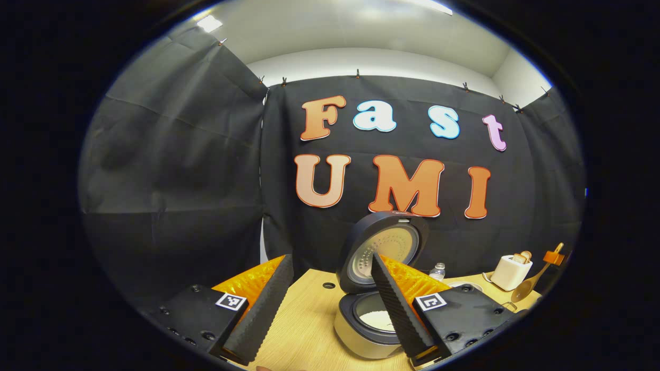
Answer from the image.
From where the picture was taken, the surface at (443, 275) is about 17 in away.
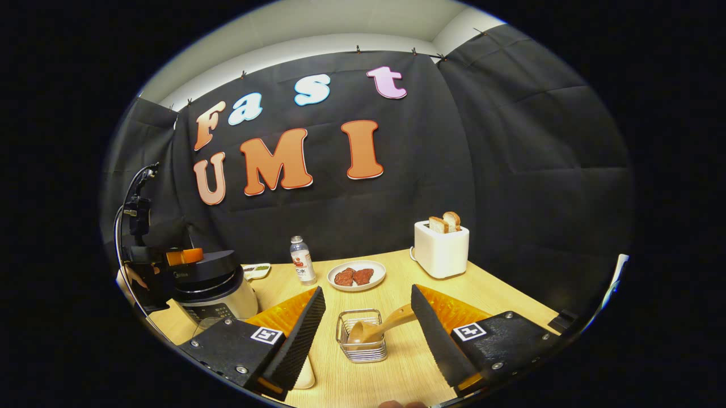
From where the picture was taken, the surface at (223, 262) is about 11 in away.
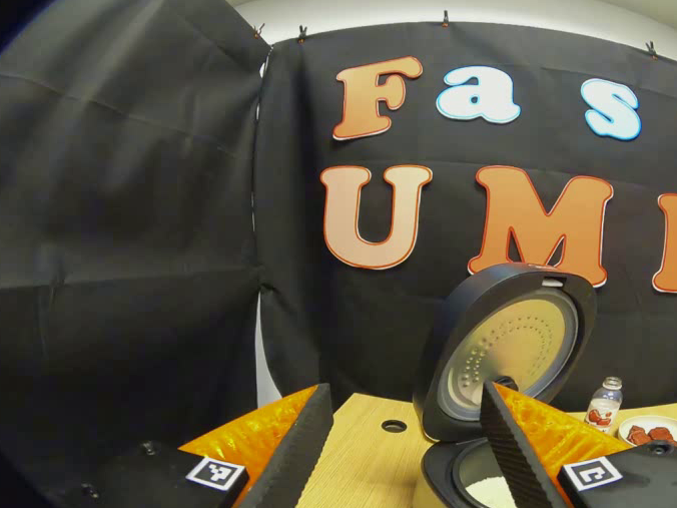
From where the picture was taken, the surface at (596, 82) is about 22 in away.
